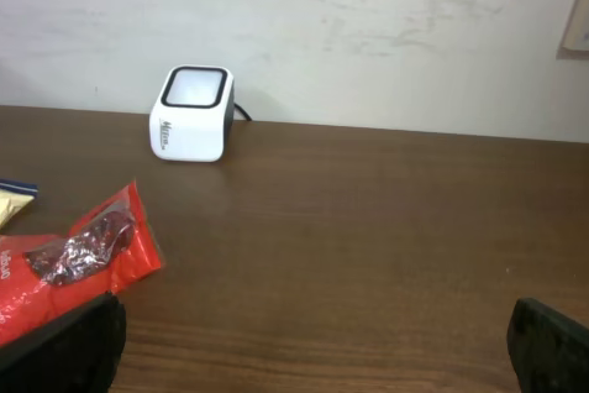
Distance from the jaw tips to the red snack packet along the approach axis in centimeters? No need to be exact. Leave out the unit.
Answer:
14
To grab the red snack packet, do I steer left or right?
Answer:
left
